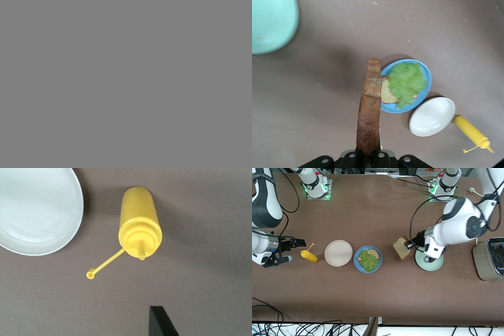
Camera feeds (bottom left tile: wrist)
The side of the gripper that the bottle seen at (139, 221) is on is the right.
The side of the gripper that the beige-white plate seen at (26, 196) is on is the left.
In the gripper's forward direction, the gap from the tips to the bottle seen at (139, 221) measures 0.128 metres.
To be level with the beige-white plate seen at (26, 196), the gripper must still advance 0.292 metres.
